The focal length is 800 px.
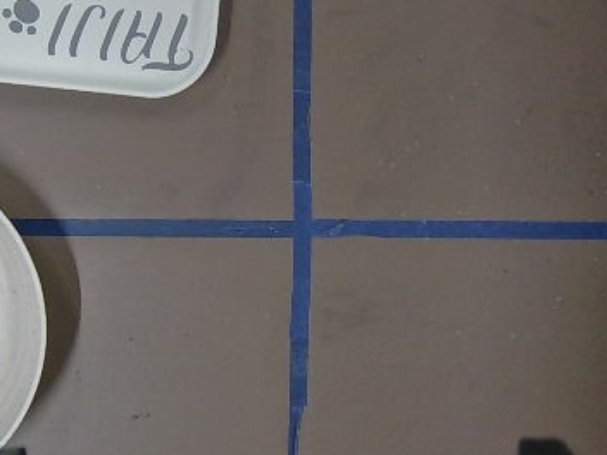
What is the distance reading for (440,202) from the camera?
1.498ft

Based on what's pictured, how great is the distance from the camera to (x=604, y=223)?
46.5 centimetres

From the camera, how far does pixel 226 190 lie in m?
0.447

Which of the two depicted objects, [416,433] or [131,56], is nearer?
[131,56]

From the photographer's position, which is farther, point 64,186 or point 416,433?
point 416,433

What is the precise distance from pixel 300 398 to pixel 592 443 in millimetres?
165

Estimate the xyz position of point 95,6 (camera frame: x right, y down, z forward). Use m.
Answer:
(-0.114, -0.122, 0.425)

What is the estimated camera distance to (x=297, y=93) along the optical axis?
0.442 meters

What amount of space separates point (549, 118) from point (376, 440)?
0.204 metres

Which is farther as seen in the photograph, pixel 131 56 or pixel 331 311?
pixel 331 311

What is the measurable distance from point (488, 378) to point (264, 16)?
0.782ft

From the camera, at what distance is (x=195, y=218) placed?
44.8cm

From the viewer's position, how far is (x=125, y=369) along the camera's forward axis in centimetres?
45.7

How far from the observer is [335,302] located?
460 mm

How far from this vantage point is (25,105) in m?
0.431

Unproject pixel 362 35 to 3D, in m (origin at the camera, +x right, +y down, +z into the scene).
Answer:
(0.033, -0.106, 0.441)

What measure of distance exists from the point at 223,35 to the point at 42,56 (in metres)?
0.101

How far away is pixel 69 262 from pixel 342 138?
169mm

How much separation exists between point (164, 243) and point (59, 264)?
0.061 meters

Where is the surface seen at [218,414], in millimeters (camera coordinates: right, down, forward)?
(-49, 107, 464)

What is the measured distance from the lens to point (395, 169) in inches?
17.81
